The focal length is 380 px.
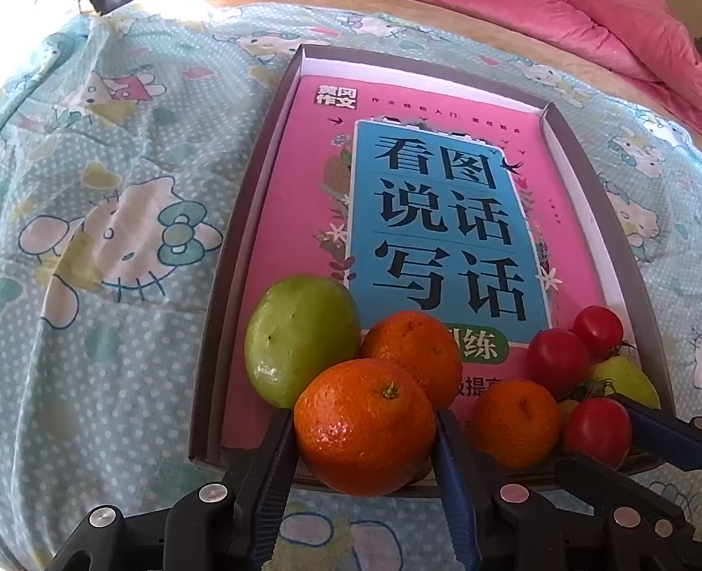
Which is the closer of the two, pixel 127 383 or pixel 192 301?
pixel 127 383

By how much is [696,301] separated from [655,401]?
20.5 cm

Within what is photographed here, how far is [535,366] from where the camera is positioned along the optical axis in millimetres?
157

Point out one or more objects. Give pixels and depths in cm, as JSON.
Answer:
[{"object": "shallow grey tray", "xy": [226, 294], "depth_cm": 15.2}, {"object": "bed", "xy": [65, 207], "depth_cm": 18.6}]

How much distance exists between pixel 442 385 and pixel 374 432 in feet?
0.157

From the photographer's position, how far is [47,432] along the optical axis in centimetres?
12.0

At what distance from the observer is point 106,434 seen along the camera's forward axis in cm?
12.9

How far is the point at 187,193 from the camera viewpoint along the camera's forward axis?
20.1cm

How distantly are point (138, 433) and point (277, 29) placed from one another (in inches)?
16.18

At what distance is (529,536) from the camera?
0.188 feet

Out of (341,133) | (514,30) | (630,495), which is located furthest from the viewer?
(514,30)

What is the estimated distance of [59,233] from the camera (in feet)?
0.573

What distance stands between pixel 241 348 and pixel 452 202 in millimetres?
149

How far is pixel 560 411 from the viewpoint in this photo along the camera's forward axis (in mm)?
140

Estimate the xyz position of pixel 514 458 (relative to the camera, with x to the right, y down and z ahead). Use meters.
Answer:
(0.061, 0.064, 0.124)

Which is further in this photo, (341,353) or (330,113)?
(330,113)

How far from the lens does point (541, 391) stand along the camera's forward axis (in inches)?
5.28

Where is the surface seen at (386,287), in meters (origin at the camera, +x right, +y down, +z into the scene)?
(0.017, 0.001, 0.186)
